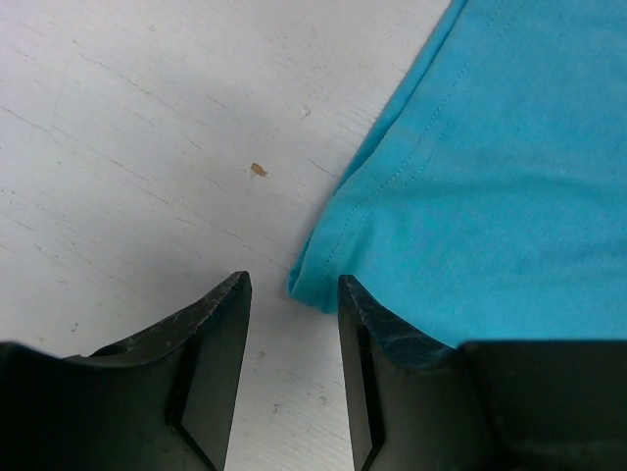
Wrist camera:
### Operator check: the teal cloth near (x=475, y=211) left or right of TCP? Format: JSON
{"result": "right"}

### What is the forward (approach-axis) distance from the jaw tips to the teal cloth, in cm? Format: JSON
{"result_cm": 2.5}

